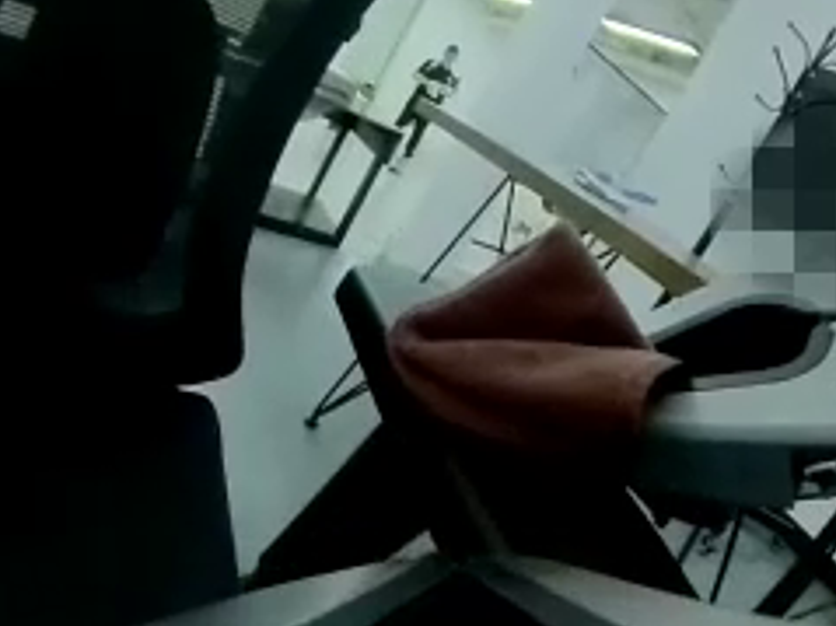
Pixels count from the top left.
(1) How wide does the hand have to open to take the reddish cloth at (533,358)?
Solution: 6.5 centimeters
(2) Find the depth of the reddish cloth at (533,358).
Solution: 14.9 centimeters
